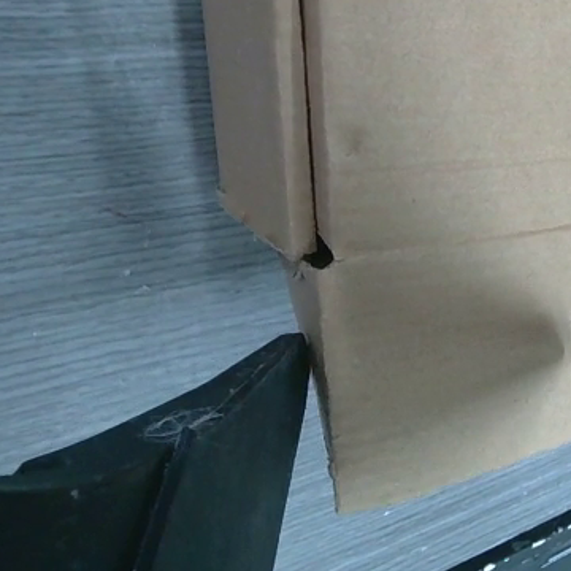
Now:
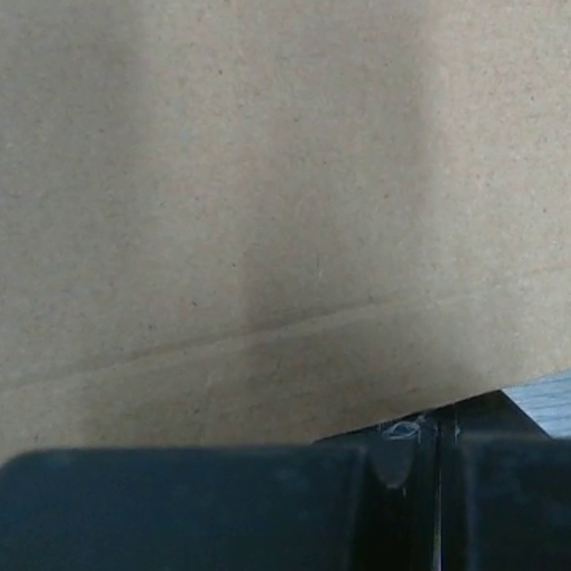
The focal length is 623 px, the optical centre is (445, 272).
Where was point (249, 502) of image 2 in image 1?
on the gripper
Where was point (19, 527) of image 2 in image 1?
on the gripper
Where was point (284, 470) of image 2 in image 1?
on the gripper
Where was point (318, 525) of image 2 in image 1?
on the gripper
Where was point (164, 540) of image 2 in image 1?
on the gripper
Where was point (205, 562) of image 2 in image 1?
on the gripper
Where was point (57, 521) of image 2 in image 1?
on the gripper
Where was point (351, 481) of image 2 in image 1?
on the gripper
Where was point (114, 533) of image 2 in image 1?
on the gripper
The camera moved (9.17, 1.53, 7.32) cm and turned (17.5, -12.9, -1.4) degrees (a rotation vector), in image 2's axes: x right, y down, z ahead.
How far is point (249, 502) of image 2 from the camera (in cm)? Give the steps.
Match in image 1: it moves with the camera, so can't triangulate
Depth ≈ 3.3 cm
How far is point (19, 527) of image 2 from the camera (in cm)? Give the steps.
Match in image 1: it moves with the camera, so can't triangulate
Depth ≈ 3.2 cm
